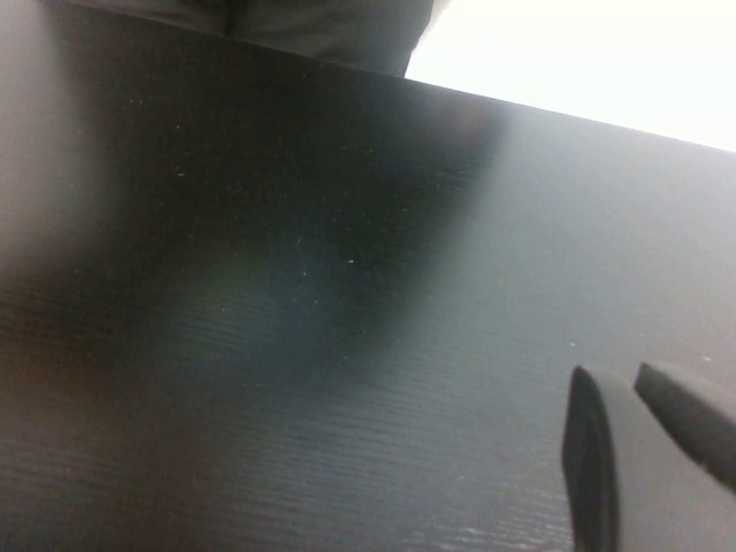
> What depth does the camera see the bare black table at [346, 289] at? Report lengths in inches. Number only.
16.1
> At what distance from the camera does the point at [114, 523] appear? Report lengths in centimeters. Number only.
28.3
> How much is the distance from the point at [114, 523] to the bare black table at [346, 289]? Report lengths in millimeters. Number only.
182
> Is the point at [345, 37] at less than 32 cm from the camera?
no
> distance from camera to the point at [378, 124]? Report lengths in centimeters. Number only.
53.2
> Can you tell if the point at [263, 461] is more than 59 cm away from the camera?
no
